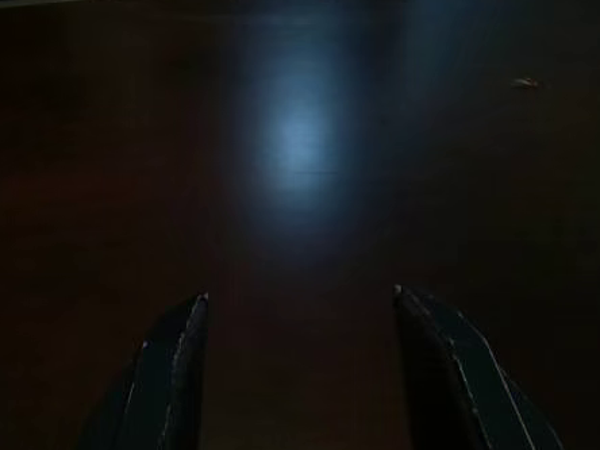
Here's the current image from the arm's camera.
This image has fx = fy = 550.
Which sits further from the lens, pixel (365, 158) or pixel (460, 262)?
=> Pixel (365, 158).
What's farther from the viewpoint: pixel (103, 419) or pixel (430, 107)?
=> Pixel (430, 107).
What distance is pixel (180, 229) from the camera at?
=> Around 27.4 cm.
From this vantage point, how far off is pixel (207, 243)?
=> Around 26.6 cm.
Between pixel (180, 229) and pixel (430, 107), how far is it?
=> Around 20.3 cm.
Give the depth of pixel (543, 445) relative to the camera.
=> Around 7.1 cm.
